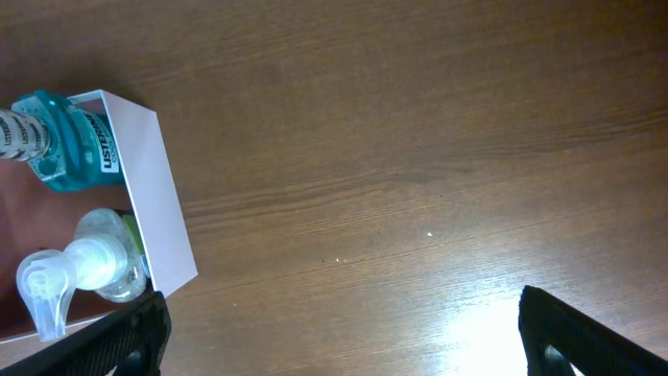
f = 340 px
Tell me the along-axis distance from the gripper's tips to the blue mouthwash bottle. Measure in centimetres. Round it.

17 centimeters

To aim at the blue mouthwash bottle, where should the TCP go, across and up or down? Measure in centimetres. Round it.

20 centimeters left, then 0 centimeters up

